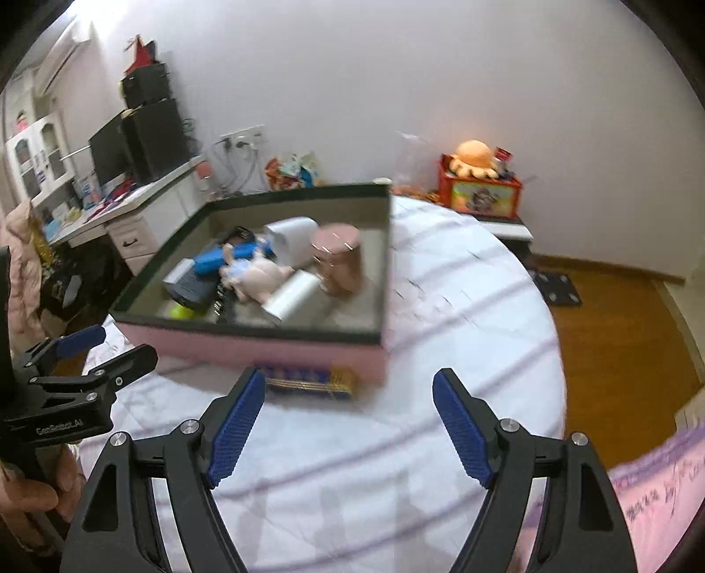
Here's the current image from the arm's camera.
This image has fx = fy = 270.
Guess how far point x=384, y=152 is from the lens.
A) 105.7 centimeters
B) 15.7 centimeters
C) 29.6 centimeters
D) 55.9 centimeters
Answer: A)
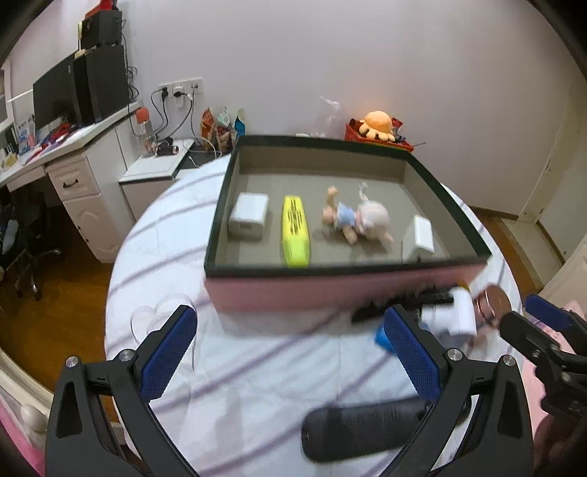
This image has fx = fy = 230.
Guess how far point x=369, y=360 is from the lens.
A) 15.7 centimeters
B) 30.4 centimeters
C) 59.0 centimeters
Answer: A)
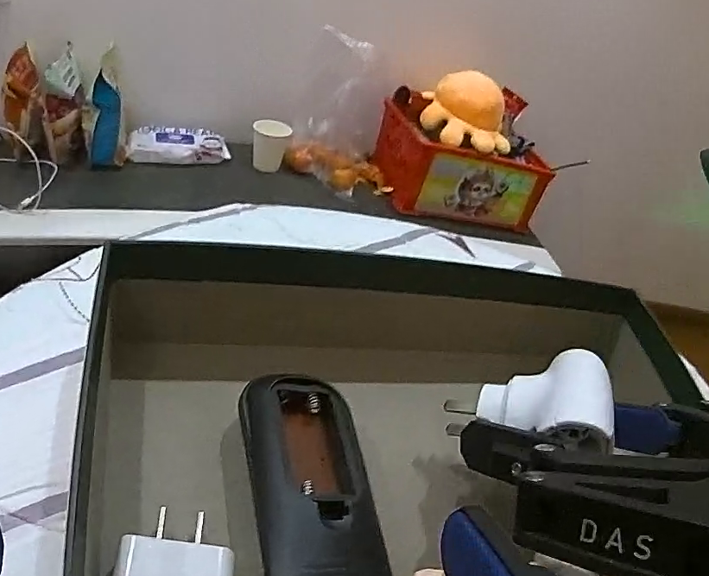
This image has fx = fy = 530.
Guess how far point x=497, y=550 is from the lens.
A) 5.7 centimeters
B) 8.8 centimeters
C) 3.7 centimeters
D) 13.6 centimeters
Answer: B)
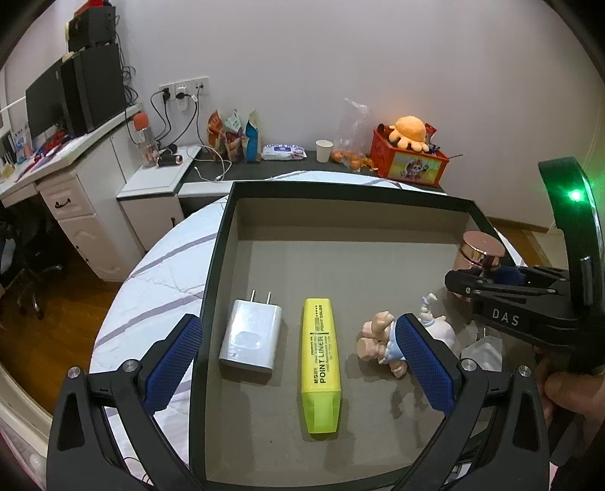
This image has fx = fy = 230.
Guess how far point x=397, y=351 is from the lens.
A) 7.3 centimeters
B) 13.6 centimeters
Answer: B)
